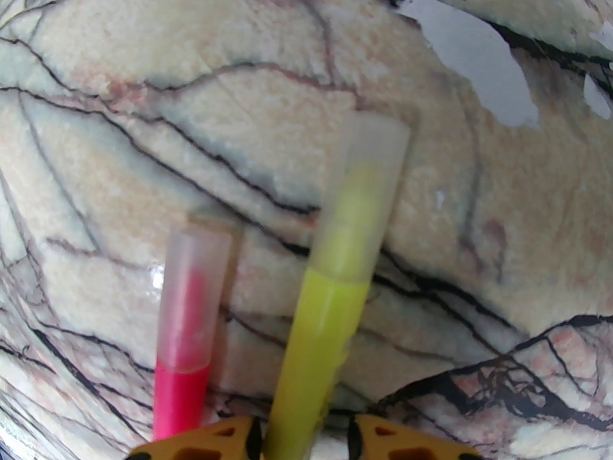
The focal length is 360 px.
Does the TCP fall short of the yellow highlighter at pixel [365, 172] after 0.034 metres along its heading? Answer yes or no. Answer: No
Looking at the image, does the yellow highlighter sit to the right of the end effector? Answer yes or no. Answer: Yes
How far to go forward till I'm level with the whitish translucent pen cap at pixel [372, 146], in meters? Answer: About 0.022 metres
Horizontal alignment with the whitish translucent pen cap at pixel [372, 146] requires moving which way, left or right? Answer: Right
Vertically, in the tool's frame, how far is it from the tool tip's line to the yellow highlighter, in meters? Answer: Up 0.059 metres
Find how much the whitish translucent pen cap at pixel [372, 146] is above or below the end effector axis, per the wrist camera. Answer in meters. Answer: Up 0.064 metres
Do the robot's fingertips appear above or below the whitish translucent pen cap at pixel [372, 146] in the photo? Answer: Below
